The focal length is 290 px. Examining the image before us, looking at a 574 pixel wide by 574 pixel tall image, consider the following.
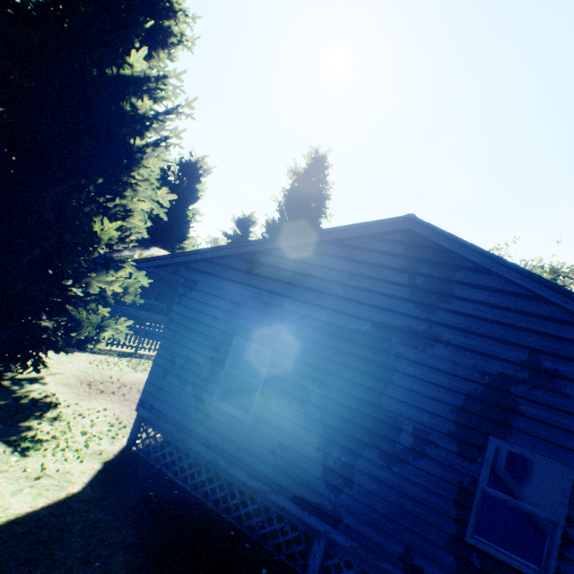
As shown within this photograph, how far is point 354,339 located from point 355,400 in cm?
112

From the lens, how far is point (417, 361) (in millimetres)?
5117

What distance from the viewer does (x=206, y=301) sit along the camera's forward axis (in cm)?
714

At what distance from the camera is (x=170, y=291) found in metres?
24.9

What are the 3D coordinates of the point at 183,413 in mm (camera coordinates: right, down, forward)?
(-2417, 2940, 6695)

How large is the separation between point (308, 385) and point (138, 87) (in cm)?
884

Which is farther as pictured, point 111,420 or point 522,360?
point 111,420

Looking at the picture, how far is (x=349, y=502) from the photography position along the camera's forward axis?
5.04 m

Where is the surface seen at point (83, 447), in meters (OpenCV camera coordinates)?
(-4.65, 3.68, 6.56)

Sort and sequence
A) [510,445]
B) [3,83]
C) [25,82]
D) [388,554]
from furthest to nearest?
1. [3,83]
2. [25,82]
3. [388,554]
4. [510,445]

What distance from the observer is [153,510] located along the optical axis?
17.9 ft

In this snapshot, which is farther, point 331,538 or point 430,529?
point 331,538

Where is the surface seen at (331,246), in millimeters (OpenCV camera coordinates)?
(962, -884, 6219)

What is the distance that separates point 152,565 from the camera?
14.5 ft

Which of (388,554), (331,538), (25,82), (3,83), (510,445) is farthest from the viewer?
(3,83)

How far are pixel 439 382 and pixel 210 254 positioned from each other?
5.36 meters

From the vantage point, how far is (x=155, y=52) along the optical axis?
940 cm

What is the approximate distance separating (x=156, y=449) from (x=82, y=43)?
10248 millimetres

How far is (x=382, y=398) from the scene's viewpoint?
5199mm

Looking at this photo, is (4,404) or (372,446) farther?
(4,404)

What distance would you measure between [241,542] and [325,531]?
1667 millimetres

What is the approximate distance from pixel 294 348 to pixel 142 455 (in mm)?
4692

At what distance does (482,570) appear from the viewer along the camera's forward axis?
13.8 feet
